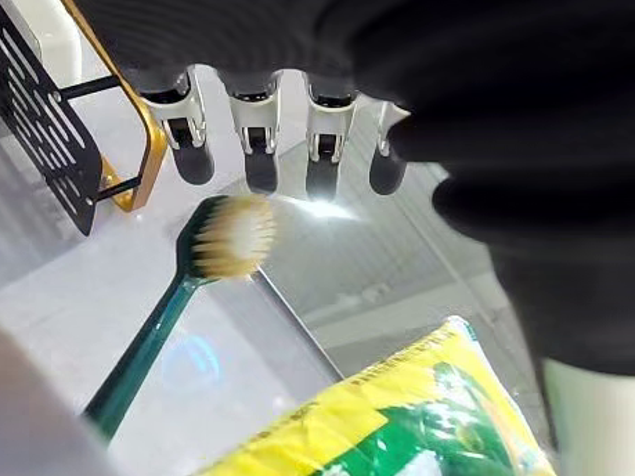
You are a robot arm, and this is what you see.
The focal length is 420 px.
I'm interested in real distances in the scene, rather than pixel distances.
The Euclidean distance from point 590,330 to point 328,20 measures 6.8 centimetres.
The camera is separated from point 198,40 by 7.8 centimetres.
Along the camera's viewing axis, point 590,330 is 7.5 centimetres out.
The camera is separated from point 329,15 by 6.2 centimetres.
